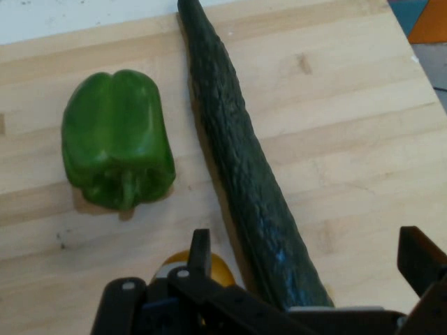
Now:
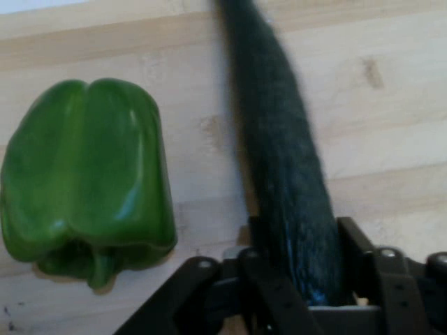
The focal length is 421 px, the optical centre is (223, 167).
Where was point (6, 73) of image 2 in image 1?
[43, 78]
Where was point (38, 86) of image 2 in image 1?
[67, 86]
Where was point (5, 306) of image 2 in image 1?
[58, 233]
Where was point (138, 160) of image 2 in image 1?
[149, 115]
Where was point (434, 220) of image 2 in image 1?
[349, 157]
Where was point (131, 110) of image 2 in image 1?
[143, 87]
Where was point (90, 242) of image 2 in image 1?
[123, 167]
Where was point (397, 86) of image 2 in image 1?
[321, 72]
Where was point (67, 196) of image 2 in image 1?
[107, 138]
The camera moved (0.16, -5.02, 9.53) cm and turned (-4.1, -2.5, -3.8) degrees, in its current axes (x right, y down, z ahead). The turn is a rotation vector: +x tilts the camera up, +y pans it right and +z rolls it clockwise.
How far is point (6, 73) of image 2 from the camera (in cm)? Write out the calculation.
Same point in image 1: (43, 78)
Lens distortion: small
Corrected for the turn = (43, 78) rotated by (4.1, 2.5, 3.8) degrees = (68, 37)
Parallax in x = 68 − 6 = 62 px
Pixels from centre = 68 − 223 = -155 px
Depth = (focal length × move right − pixels from centre × move ahead) / parallax = (421 × 0.16 − (-155) × 9.53) / 62 = (67.36 − (-1477.15)) / 62 = 1544.51 / 62 = 24.9 cm
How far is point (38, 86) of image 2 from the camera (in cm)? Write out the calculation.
Same point in image 1: (67, 86)
Lens distortion: small
Corrected for the turn = (67, 86) rotated by (4.1, 2.5, 3.8) degrees = (92, 46)
Parallax in x = 92 − 38 = 54 px
Pixels from centre = 92 − 223 = -131 px
Depth = (focal length × move right − pixels from centre × move ahead) / parallax = (421 × 0.16 − (-131) × 9.53) / 54 = (67.36 − (-1248.43)) / 54 = 1315.79 / 54 = 24.4 cm
